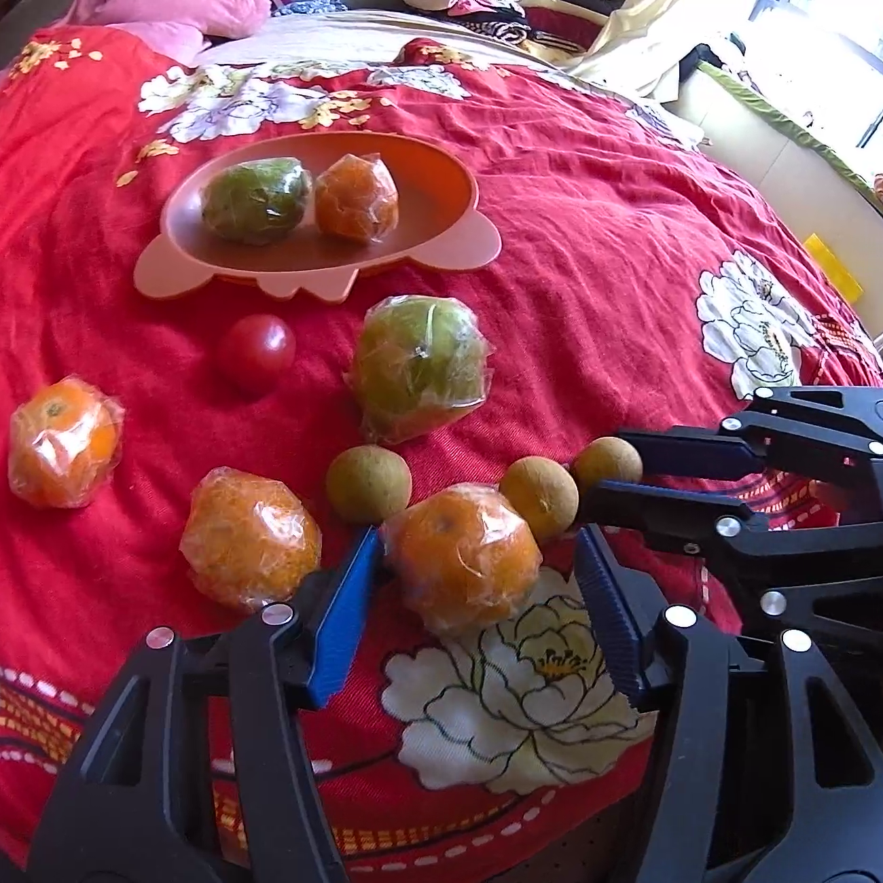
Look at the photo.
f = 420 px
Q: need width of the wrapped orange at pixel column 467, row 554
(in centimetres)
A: 3.6 cm
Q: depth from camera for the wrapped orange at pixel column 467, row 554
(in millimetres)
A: 99 mm
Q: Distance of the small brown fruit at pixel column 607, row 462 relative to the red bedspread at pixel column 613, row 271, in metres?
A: 0.109 m
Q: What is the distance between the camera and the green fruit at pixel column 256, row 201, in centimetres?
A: 14.3 cm
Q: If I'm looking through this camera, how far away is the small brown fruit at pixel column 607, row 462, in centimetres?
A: 13.7 cm
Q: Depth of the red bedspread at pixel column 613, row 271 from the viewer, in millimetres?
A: 191 mm
